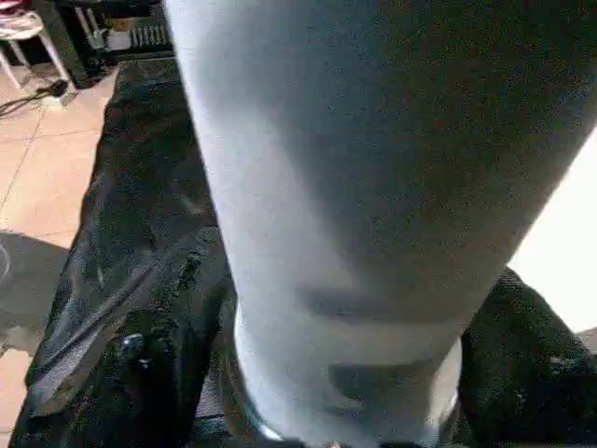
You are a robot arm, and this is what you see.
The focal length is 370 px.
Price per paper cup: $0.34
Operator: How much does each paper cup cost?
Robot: $0.34
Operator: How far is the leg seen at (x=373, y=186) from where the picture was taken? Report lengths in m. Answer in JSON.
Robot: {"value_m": 0.044}
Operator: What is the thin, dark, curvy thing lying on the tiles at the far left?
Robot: A cable
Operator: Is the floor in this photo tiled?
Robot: Yes, the floor is covered with tiles.
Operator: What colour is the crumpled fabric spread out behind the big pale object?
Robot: Black
